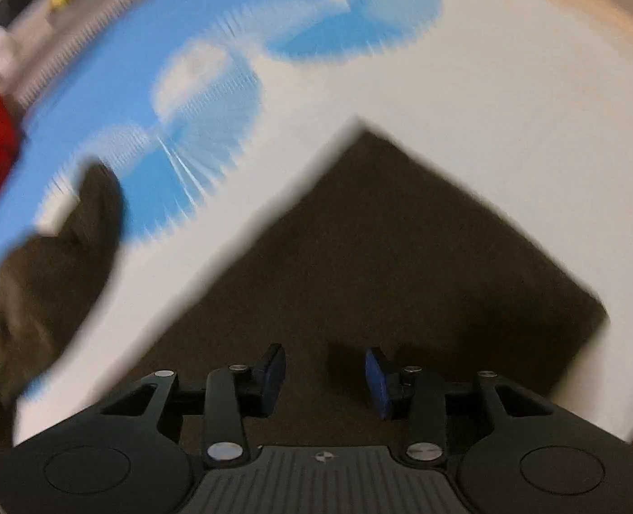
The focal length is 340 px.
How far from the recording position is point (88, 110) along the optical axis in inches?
17.95

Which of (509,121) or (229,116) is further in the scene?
(229,116)

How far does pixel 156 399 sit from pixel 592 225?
0.842 ft

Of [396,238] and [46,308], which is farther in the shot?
[46,308]

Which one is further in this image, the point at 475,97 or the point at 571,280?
the point at 475,97

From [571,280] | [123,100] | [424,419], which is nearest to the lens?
[424,419]

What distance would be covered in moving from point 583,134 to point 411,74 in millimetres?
160

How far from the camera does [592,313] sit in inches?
6.14

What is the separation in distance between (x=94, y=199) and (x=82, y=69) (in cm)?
55.3

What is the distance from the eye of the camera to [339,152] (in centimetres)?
25.6

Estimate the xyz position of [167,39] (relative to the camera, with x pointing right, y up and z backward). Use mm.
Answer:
(-257, 377, -457)

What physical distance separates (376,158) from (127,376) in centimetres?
26.7

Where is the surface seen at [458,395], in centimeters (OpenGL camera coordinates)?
(3.8, -3.7, -7.9)

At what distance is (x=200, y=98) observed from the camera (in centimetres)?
34.4

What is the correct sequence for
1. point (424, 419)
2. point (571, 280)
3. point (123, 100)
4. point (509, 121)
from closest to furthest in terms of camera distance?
1. point (424, 419)
2. point (571, 280)
3. point (509, 121)
4. point (123, 100)

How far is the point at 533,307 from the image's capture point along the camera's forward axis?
0.563 feet

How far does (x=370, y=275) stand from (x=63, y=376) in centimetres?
32.3

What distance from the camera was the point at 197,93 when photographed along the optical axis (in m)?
0.351

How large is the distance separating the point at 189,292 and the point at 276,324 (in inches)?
3.19

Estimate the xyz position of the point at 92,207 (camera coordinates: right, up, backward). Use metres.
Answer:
(-0.260, 0.061, -0.330)

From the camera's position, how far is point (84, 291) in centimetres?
28.8

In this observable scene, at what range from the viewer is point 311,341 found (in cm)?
20.8

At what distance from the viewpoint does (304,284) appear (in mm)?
224
